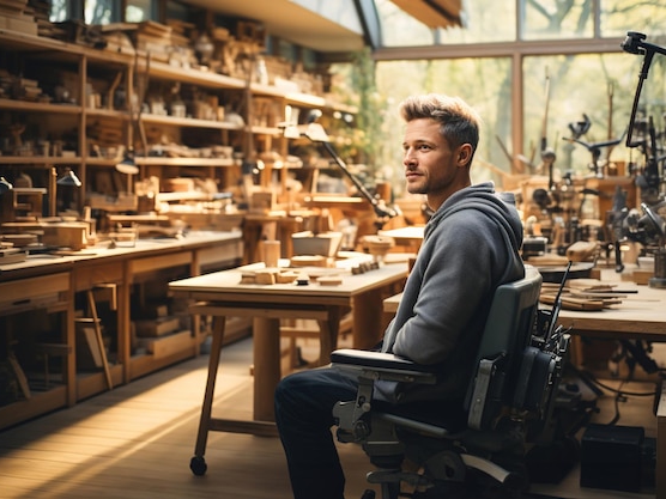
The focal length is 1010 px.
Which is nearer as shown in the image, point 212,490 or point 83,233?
point 212,490

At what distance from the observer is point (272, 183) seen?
934 cm

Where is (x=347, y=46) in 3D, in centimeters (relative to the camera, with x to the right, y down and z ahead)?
(17, -226, 1124)

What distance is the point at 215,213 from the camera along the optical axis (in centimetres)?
750

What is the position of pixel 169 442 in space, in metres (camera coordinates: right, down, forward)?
(-0.81, 0.96, 5.02)

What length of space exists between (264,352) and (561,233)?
79.9 inches

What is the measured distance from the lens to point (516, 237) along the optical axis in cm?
318

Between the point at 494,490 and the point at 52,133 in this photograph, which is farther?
the point at 52,133

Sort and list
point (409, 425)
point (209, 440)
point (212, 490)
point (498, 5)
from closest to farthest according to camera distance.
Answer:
point (409, 425), point (212, 490), point (209, 440), point (498, 5)

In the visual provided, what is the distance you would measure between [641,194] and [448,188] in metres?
2.91

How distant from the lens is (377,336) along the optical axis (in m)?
5.49

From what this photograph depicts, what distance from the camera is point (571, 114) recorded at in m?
10.4

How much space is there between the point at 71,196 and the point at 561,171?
17.8 feet

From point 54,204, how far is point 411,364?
3.74m

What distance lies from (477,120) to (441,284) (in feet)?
2.16

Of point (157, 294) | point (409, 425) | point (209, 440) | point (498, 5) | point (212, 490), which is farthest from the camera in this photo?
point (498, 5)

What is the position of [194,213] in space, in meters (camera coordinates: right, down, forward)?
(-1.01, -0.26, 7.39)

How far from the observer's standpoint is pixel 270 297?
4.41 m

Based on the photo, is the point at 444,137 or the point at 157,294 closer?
the point at 444,137

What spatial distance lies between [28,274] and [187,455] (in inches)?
51.4

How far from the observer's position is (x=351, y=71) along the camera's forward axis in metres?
11.3

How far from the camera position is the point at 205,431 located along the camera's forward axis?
14.9ft

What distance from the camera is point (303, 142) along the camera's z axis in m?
10.1
